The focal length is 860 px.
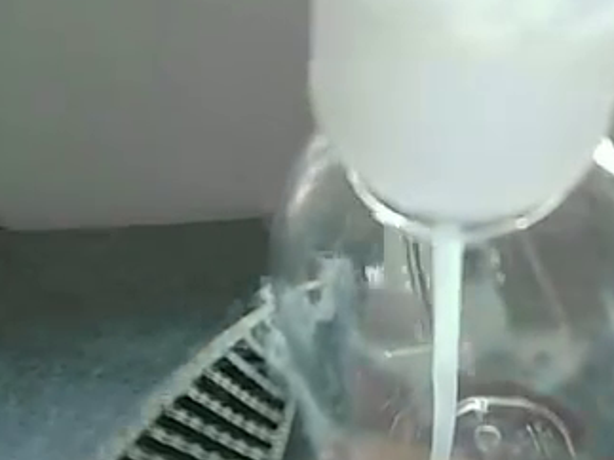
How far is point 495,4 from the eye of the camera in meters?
0.065

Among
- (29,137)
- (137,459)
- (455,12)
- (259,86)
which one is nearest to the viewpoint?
(455,12)

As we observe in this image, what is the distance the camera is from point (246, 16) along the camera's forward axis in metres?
0.484

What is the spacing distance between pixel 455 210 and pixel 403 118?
1.3 centimetres

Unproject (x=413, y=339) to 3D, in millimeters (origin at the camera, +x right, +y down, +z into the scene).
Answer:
(12, 13, 100)

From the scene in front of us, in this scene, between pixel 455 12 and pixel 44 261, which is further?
pixel 44 261

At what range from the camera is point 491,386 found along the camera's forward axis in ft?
0.338

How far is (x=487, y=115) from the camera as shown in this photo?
0.073 m

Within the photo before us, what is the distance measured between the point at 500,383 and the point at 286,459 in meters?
0.026

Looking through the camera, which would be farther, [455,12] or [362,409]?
[362,409]

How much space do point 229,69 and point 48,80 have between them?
0.118 meters

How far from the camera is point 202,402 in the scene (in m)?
0.104

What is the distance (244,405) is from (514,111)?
0.165 feet

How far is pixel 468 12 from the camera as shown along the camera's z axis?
0.216 ft

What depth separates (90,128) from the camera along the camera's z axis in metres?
0.558

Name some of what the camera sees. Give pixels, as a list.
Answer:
- clear bottle (472, 325)

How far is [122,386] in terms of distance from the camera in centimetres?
44.6

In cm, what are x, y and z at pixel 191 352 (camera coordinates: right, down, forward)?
(-5.8, 6.1, 45.4)
